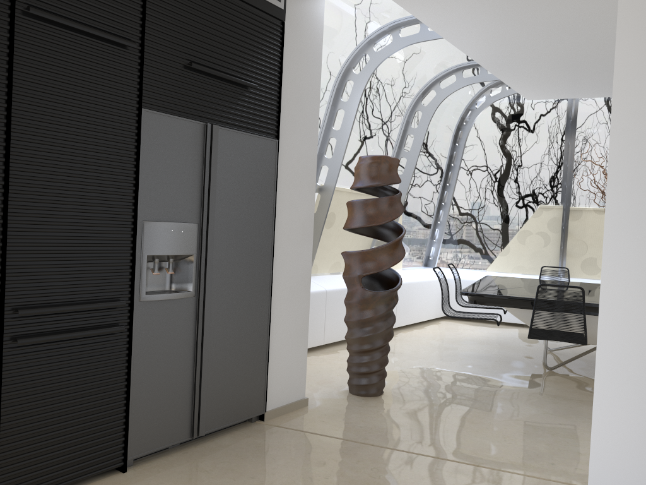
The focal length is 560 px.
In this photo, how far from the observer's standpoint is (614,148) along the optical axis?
1.57 meters

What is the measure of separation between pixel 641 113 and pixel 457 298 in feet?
17.0

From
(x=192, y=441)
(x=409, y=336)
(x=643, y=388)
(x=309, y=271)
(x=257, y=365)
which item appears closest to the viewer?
(x=643, y=388)

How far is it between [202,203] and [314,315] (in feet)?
9.20

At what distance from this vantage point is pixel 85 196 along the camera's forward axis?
253 cm

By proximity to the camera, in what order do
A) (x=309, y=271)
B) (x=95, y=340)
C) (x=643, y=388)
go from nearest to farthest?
(x=643, y=388)
(x=95, y=340)
(x=309, y=271)

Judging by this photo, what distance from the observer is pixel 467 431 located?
3612mm

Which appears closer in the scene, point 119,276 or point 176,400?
point 119,276

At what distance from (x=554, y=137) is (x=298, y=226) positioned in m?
5.36

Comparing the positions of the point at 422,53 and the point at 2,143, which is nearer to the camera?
the point at 2,143

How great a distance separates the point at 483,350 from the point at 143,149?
467cm

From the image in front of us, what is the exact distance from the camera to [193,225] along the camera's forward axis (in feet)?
9.91

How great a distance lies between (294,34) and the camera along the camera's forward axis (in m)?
3.64

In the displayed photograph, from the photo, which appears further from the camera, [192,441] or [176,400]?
[192,441]

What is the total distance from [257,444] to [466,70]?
5204 mm

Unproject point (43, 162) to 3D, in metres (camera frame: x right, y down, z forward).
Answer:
(-1.18, -0.34, 2.37)

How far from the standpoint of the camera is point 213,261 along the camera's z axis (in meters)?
3.16

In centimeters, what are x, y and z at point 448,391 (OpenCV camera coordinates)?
(101, 120, 451)

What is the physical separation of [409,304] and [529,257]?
2.23 metres

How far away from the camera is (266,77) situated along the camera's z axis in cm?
345

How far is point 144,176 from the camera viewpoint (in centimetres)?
277

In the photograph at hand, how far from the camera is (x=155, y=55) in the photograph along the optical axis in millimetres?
2794

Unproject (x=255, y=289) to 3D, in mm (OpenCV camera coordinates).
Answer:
(-415, 290, 3453)
